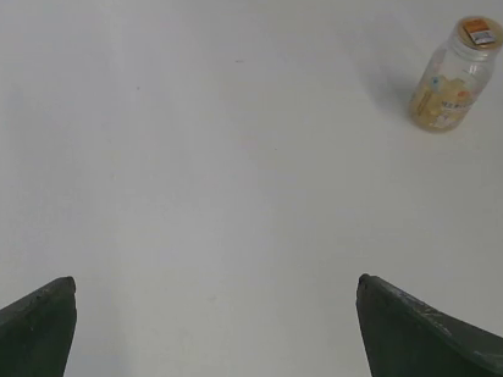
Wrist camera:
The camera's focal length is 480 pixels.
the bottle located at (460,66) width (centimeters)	4.9
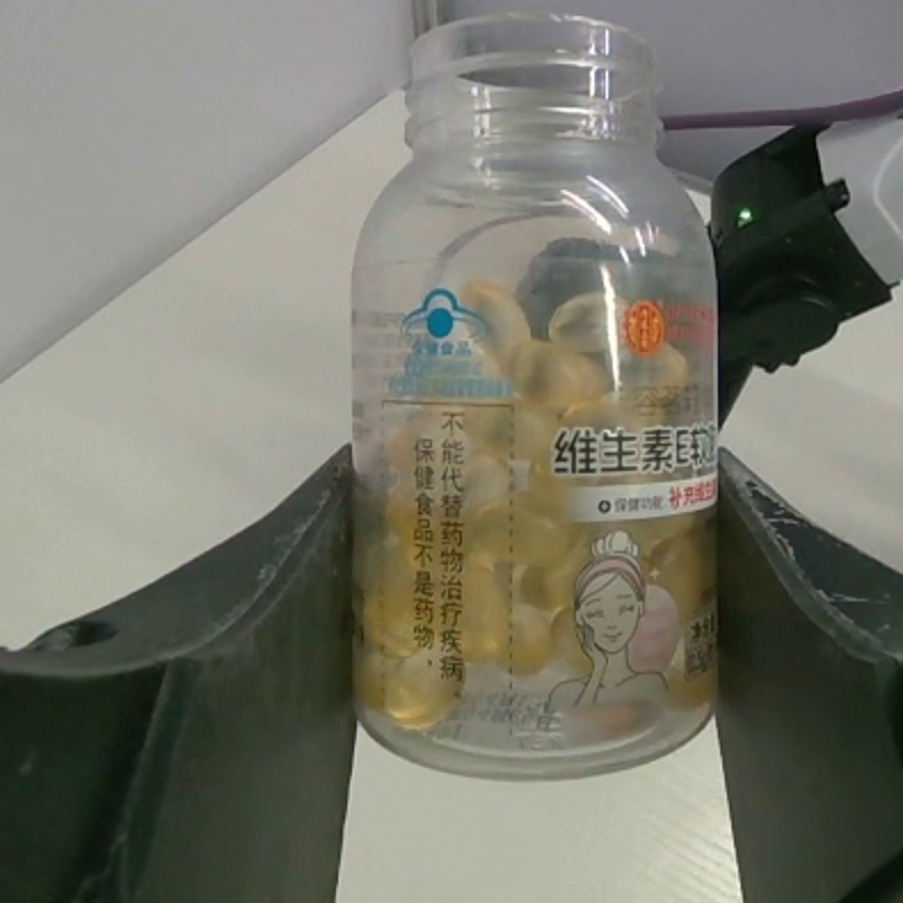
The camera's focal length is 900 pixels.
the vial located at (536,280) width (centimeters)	4.8
